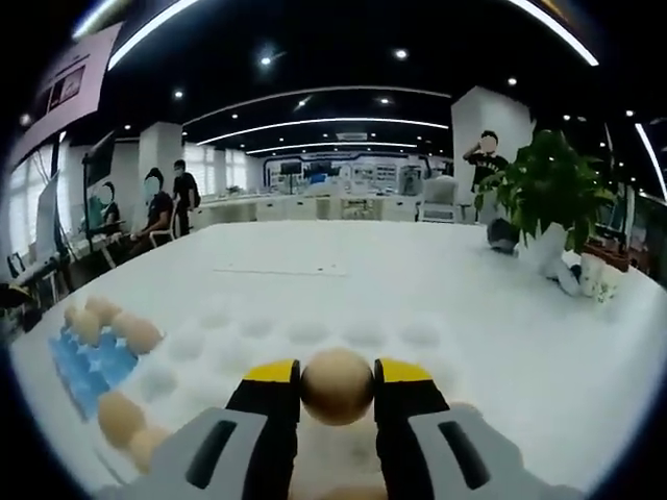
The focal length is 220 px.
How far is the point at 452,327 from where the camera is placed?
0.778ft

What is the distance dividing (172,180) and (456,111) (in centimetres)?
538.4

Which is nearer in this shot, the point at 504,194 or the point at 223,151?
the point at 504,194

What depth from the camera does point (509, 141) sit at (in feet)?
6.934

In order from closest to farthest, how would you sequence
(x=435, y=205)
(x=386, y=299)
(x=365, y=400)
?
(x=365, y=400) < (x=386, y=299) < (x=435, y=205)

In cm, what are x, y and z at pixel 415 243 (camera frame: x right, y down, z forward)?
(22.1, -4.2, 59.6)

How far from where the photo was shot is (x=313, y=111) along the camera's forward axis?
413.5 cm

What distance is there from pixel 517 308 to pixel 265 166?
627.0 centimetres

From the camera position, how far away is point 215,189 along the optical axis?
208.80 inches

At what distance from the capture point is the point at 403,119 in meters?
4.196

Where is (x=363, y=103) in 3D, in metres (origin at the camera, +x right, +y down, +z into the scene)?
(0.540, -3.212, 3.728)

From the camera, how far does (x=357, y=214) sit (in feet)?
9.219

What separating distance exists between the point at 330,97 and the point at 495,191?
14.186 ft

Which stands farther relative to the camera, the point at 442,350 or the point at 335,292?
the point at 335,292

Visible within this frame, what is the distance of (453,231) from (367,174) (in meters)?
4.781

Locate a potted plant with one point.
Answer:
(544, 188)

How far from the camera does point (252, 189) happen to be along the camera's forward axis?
553.0cm

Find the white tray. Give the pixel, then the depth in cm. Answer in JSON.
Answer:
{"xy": [312, 340], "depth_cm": 23.1}

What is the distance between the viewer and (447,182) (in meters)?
2.524
